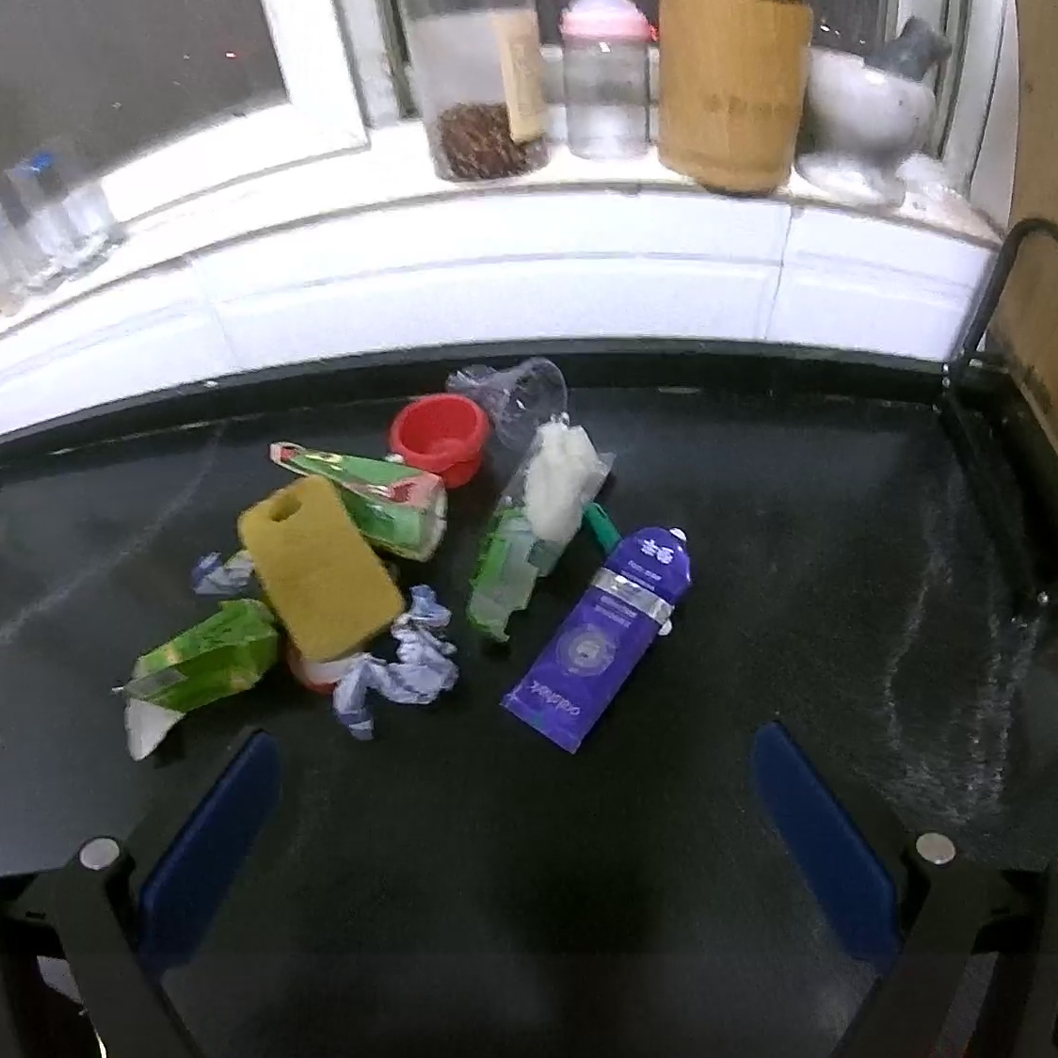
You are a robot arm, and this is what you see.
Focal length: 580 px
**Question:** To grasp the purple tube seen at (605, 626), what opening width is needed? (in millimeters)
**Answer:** 49 mm

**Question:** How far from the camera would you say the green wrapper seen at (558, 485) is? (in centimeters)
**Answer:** 32.7 cm

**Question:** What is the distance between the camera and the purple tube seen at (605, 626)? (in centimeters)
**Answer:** 32.3 cm

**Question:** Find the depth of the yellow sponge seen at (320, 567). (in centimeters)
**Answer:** 31.6 cm

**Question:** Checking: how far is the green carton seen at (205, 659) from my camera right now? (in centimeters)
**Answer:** 30.9 cm

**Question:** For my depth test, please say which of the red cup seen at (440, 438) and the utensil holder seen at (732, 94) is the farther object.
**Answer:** the red cup

